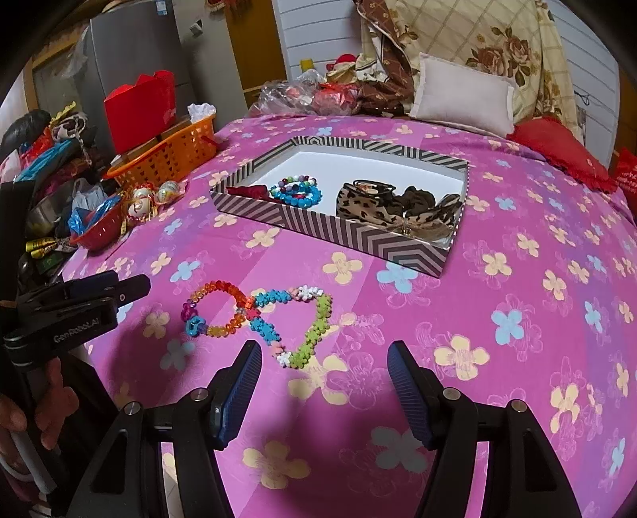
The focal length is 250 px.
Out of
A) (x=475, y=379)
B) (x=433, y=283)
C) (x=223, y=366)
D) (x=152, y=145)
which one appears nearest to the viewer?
(x=475, y=379)

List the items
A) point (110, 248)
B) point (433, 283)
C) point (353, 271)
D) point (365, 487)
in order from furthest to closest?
1. point (110, 248)
2. point (353, 271)
3. point (433, 283)
4. point (365, 487)

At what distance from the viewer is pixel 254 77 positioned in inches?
39.87

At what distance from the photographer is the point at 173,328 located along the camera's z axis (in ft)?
0.70

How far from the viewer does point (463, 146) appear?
402 mm

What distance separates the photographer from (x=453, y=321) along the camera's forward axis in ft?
0.59

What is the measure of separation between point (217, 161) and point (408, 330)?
0.59 metres

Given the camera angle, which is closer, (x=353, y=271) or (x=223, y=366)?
(x=223, y=366)

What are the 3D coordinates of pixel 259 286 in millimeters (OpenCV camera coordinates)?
(-59, 3, 234)

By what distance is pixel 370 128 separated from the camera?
1.756 feet

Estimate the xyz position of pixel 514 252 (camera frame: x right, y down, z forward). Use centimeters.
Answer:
(22.3, -3.5, 21.6)

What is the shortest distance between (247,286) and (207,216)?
0.18 meters

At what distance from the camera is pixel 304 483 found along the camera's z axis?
0.12 meters

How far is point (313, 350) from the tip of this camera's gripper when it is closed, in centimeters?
5.7

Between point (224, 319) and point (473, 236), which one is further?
point (473, 236)

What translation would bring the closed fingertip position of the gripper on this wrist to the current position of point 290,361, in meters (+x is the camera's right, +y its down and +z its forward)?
(-0.023, 0.021, 0.046)

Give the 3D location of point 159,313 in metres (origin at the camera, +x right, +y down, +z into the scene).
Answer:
(-0.179, 0.034, 0.230)

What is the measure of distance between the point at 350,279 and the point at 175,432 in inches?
7.51

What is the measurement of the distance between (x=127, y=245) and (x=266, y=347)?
37.1 cm

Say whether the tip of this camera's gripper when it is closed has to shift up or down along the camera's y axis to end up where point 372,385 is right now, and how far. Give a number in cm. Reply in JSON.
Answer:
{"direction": "down", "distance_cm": 3.5}

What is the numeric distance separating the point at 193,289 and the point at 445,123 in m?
0.92

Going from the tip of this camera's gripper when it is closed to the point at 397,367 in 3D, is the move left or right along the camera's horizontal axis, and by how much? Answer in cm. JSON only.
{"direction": "right", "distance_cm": 3.3}

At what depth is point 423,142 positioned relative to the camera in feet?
1.33

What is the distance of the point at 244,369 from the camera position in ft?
0.30

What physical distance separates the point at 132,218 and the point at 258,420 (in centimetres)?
45.8

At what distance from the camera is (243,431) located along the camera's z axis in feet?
0.48

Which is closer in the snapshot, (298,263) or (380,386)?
(380,386)
